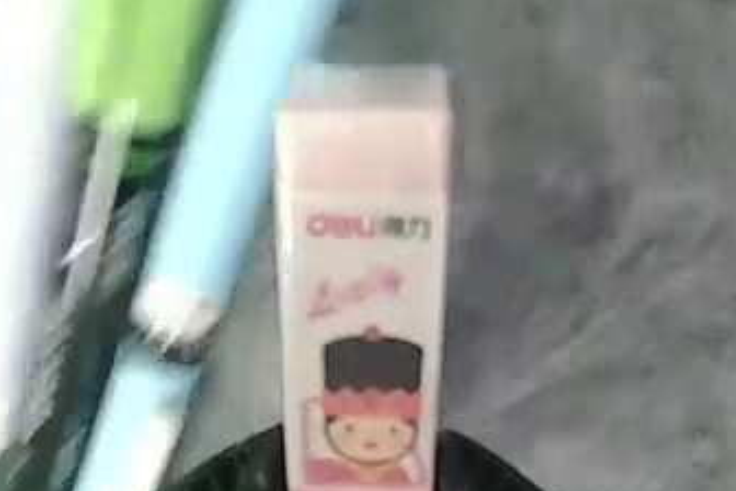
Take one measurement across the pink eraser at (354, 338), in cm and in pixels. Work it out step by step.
Actual span: about 1.7 cm
Opposite edges: (281, 338), (441, 338)
Apparent span = 441 - 281 = 160 px
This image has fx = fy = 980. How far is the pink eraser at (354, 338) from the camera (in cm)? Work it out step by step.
Distance = focal length * actual span / apparent span = 980 * 1.7 / 160 = 10.4 cm
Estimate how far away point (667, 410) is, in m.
0.156
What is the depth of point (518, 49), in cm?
13.6
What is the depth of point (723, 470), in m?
0.160
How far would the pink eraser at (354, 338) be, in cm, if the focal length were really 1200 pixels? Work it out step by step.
Distance = focal length * actual span / apparent span = 1200 * 1.7 / 160 = 12.8 cm
